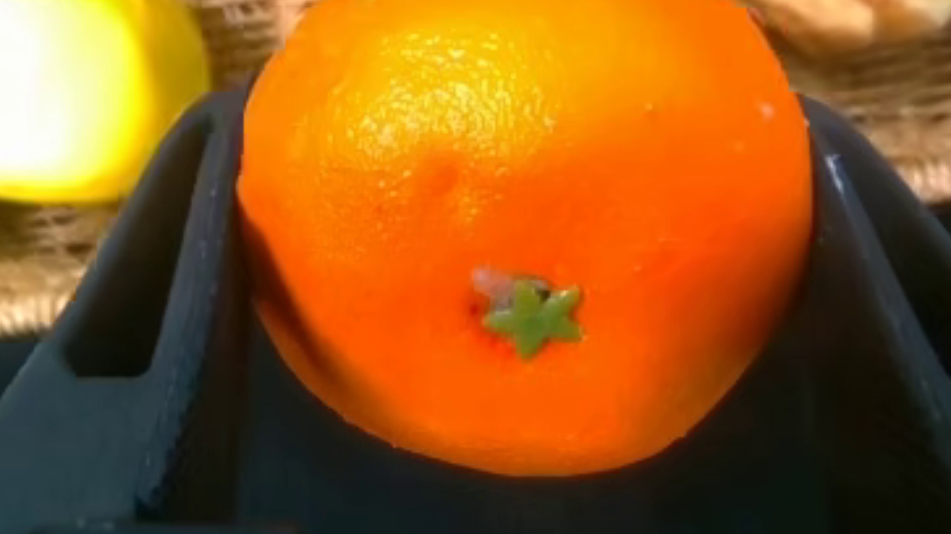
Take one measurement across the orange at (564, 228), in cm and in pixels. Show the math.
True size ≈ 6.6 cm
Edge pixels: (301, 21), (742, 368)
Size in the image = sqrt((742 - 301)^2 + (368 - 21)^2) = 561 px
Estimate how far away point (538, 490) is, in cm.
24.5
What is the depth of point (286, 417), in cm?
24.6
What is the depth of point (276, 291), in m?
0.100
